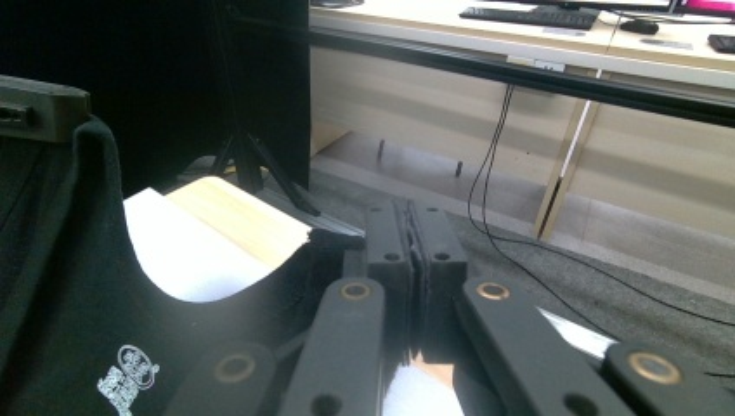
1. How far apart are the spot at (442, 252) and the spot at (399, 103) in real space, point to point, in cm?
147.4 cm
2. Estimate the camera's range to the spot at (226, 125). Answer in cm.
151.6 cm
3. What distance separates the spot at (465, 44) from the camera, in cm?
118.4 cm
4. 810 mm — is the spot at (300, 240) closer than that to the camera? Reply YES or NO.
YES
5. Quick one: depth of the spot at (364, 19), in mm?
1337 mm
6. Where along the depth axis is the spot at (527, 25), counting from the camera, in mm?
1203 mm
